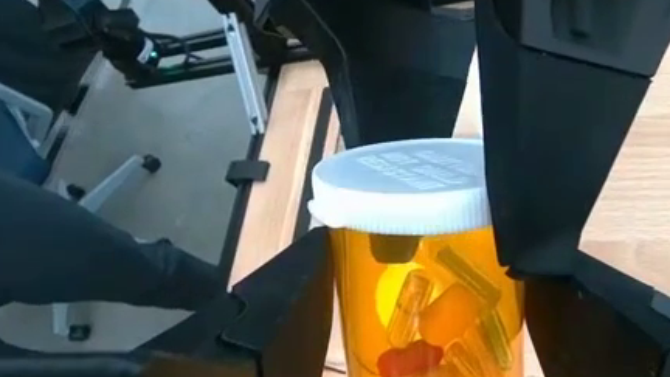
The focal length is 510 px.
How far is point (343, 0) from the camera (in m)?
0.14
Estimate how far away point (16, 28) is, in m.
1.75
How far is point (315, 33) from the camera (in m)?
0.14
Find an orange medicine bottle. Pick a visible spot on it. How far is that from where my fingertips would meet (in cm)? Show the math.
Where the fingertips would meet: at (432, 246), depth: about 10.9 cm
Orange medicine bottle: at (419, 312), depth: about 8.7 cm
Ahead = object depth - fingertip depth = 8.7 - 10.9 = -2.2 cm
Right of the fingertips: about -0.4 cm
Down from the fingertips: about 0.8 cm
Distance = sqrt(ahead^2 + right^2 + down^2) = sqrt((-2.2)^2 + (-0.4)^2 + 0.8^2) = 2.4 cm
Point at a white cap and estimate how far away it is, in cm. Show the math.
Pixel: (400, 182)
Edges: (314, 193), (485, 184)
Span in the image = sqrt((485 - 314)^2 + (193 - 184)^2) = 171 px
Physical span: about 3.1 cm
Depth = focal length * physical span / span in the image = 510 * 3.1 / 171 = 9.2 cm
